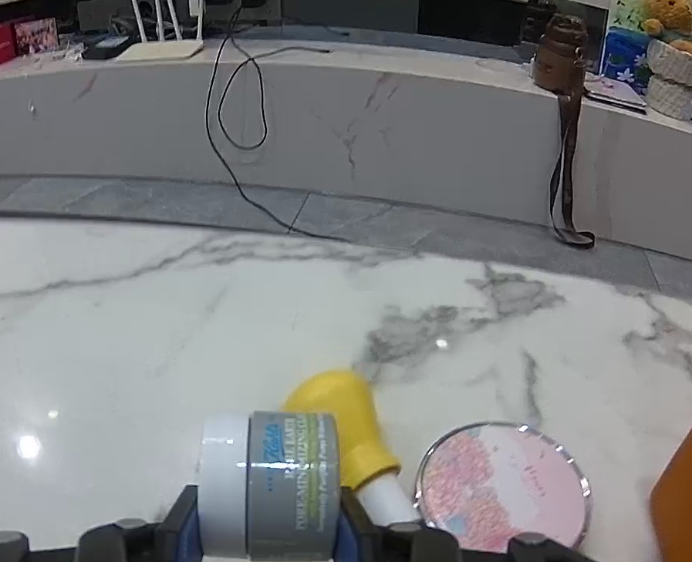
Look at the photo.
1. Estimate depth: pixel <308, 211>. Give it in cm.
approximately 123.5 centimetres
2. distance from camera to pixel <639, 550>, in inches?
approximately 7.6 inches
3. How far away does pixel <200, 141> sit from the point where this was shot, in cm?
approximately 127.3 centimetres
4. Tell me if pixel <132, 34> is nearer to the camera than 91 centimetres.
no
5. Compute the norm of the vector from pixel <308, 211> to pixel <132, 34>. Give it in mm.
approximately 679 millimetres
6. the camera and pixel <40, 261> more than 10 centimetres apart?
yes
